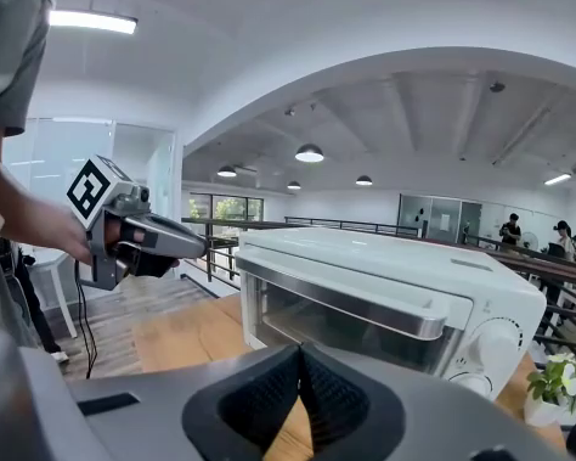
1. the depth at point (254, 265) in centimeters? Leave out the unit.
24.6
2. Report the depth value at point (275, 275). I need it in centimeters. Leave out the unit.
21.9
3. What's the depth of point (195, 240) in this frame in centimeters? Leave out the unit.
21.6
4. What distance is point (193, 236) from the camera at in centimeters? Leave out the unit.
22.8
